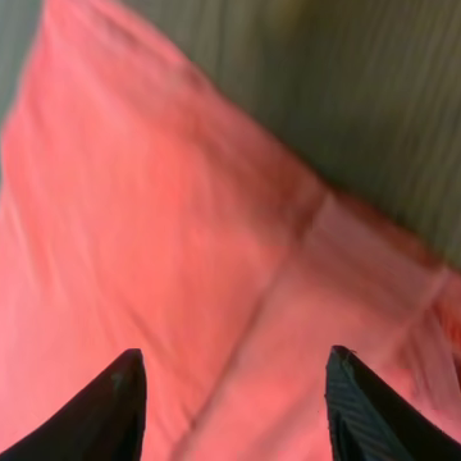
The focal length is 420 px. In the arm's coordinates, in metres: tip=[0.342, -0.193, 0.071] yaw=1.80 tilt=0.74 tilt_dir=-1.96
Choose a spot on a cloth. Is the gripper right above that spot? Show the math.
Cloth: pixel (159, 256)
Spot straight below the gripper: (360, 316)
Error right in the picture: about -0.110 m
Error up in the picture: about 0.016 m
Picture right, in the arm's axes = (cos(yaw), sin(yaw)) = (cos(1.80), sin(1.80)) = (-0.227, 0.974)
Picture up, in the arm's axes = (-sin(yaw), cos(yaw)) = (-0.974, -0.227)
Move = error right * picture right + error up * picture up = -0.110 * (-0.227, 0.974) + 0.016 * (-0.974, -0.227) = (0.009, -0.111) m
Target = tip + move = (0.342, -0.193) + (0.009, -0.111) = (0.351, -0.304) m
Distance to move = sqrt(0.009^2 + (-0.111)^2) = 0.111 m
Lined up (within 0.02 m)? 0.111 >= 0.02, so no
